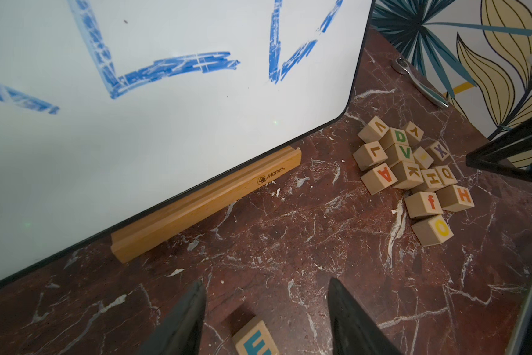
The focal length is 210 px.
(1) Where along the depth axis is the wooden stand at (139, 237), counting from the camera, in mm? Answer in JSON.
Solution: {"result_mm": 160}
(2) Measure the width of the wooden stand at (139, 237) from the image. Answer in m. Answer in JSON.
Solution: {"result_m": 0.025}
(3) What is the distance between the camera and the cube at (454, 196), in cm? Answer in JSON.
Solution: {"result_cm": 31.5}
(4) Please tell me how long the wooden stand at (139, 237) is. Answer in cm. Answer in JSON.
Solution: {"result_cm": 18.9}
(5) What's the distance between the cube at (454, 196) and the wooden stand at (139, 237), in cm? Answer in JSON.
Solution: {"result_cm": 41.9}
